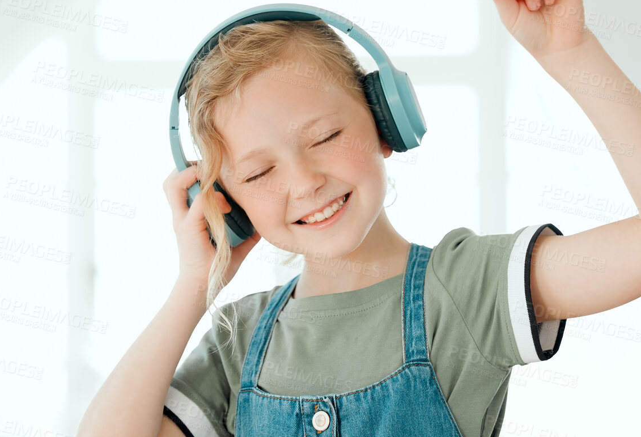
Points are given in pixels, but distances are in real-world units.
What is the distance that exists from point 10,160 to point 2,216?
0.16 meters

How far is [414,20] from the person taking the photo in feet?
6.16

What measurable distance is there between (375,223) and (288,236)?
0.44 ft

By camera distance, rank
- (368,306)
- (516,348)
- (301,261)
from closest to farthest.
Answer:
(516,348) → (368,306) → (301,261)

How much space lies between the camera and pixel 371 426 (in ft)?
2.70

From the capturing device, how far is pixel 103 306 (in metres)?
1.93

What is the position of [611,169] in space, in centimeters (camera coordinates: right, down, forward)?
(74, -13, 181)

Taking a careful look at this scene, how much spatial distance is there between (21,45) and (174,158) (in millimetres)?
1247

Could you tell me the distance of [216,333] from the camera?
3.30 feet

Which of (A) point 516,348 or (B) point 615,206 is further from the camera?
(B) point 615,206

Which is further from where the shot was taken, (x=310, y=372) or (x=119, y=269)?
(x=119, y=269)

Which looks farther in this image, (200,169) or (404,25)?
(404,25)

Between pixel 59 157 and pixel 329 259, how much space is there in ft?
4.13

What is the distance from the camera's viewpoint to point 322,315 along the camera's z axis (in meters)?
0.93

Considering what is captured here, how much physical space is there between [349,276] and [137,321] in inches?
45.1

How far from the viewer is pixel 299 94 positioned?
2.85 ft

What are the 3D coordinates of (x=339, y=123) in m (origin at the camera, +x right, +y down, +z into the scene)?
(0.02, -0.12, 0.86)

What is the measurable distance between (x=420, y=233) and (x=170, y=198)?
1.03 meters

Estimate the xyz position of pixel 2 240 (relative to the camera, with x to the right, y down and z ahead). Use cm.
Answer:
(-90, 6, 192)

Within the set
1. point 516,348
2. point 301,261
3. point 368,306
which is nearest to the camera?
point 516,348

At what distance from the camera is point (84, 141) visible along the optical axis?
6.32ft

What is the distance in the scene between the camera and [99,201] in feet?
6.32

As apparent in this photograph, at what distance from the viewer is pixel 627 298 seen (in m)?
0.73
